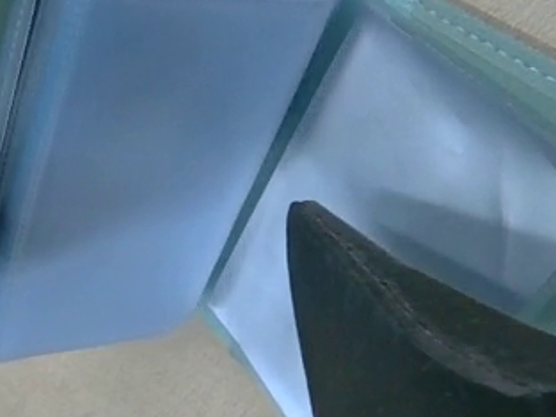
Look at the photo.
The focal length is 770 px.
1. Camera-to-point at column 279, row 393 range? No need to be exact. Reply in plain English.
Around 0.20 m.
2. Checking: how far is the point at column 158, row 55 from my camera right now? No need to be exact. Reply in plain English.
0.13 m or so.
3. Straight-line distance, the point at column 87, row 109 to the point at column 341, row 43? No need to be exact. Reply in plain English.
Approximately 0.06 m.
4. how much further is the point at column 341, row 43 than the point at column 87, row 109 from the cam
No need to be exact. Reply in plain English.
0.04 m more distance.
